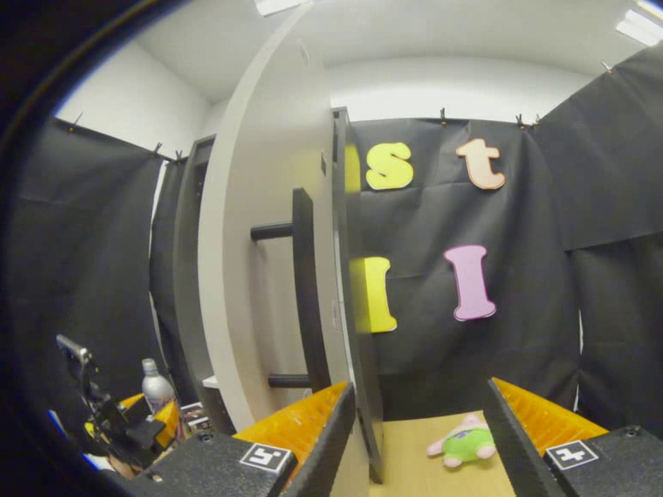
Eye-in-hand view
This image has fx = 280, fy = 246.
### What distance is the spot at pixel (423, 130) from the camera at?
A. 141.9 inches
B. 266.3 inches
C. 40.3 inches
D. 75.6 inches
C

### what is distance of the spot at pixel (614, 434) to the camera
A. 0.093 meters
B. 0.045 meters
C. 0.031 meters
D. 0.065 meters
C

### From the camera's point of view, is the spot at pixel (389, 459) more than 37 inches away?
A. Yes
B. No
B

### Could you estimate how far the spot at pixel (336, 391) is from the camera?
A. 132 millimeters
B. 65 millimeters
A

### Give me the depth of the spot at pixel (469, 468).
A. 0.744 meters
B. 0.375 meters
B

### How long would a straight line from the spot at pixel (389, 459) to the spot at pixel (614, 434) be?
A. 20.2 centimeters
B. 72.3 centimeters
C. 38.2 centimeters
B

